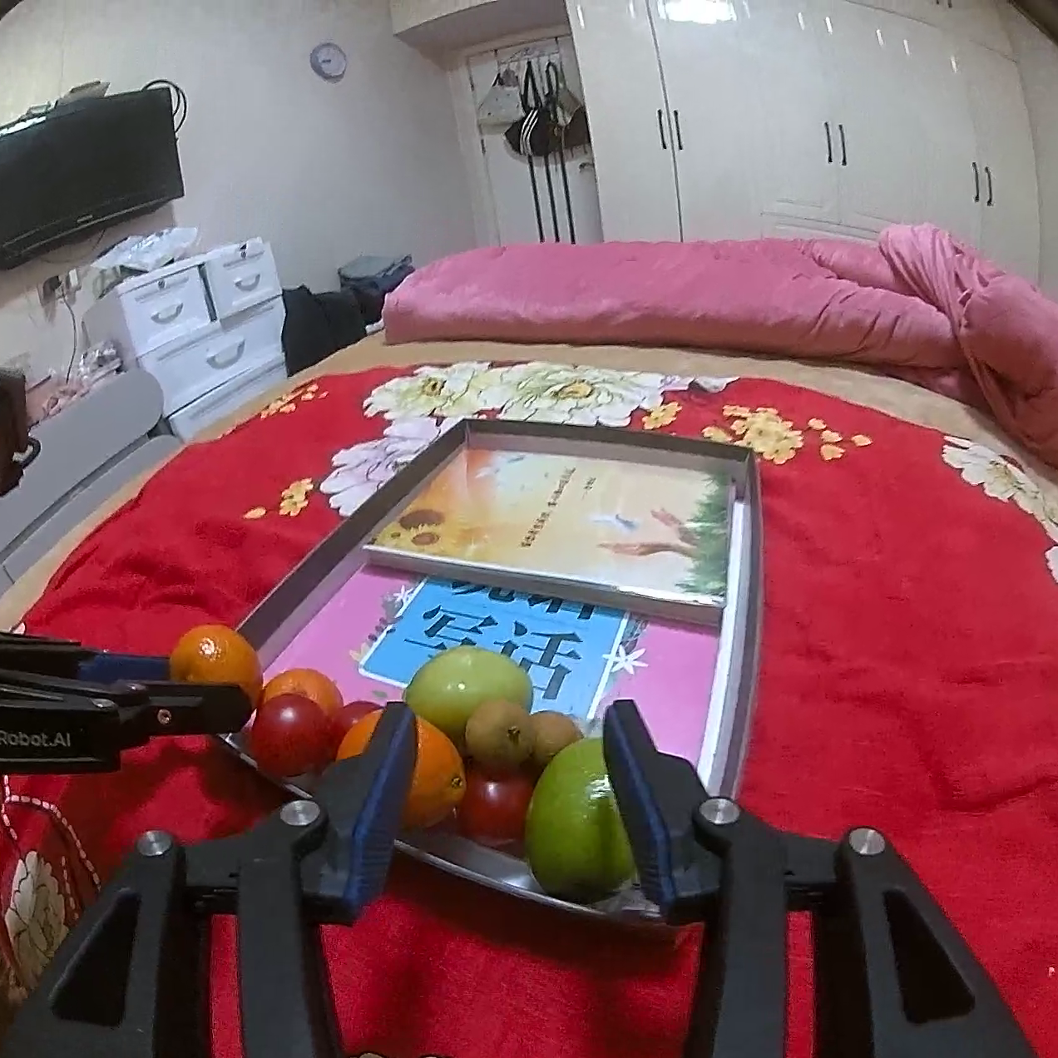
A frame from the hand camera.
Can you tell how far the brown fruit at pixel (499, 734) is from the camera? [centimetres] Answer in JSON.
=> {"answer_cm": 16.3}
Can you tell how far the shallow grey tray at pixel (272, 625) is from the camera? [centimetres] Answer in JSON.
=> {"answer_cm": 24.5}
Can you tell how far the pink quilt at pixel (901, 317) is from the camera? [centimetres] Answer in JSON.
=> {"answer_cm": 47.1}
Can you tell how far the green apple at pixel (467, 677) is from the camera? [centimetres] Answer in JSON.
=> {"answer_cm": 18.3}
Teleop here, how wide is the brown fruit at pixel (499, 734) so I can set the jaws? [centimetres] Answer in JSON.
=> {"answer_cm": 2.3}
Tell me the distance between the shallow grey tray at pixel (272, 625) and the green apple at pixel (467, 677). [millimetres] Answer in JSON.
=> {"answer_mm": 126}
